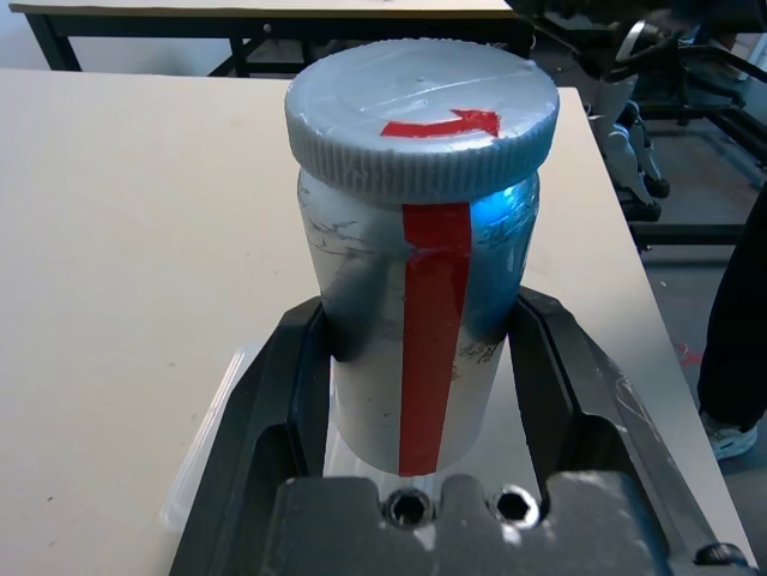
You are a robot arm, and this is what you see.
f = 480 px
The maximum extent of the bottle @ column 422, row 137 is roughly 0.112 m.
